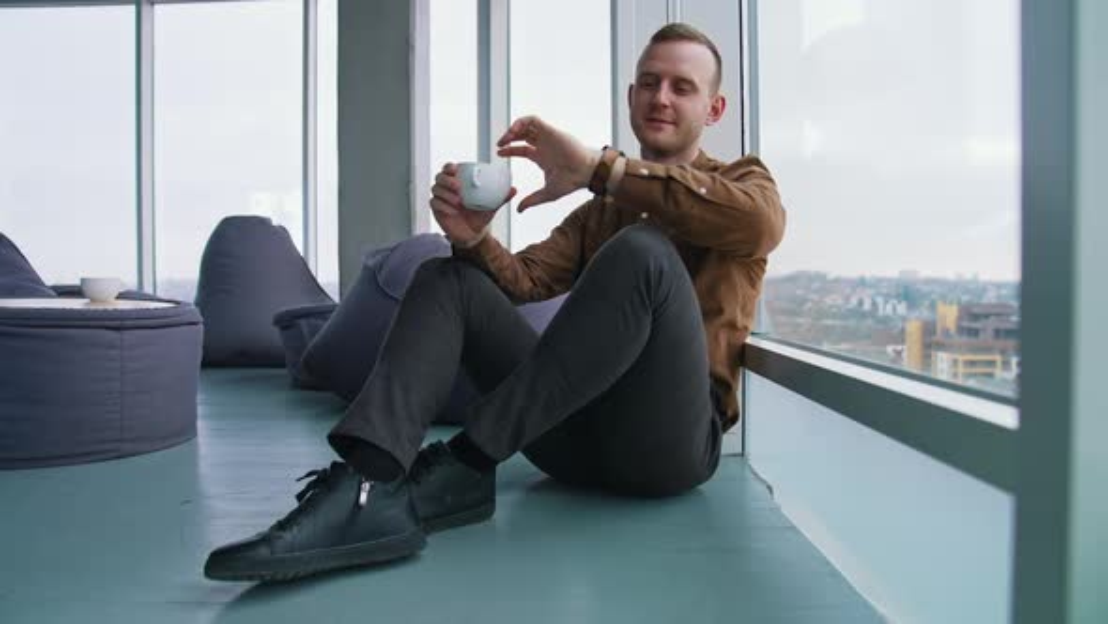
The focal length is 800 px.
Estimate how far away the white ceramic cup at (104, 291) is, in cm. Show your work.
Opposite edges: (81, 288), (123, 288)
True size: about 11.3 cm
Size in the image = 123 - 81 = 42 px
Distance from the camera = focal length * true size / size in the image = 800 * 11.3 / 42 = 215.2 cm
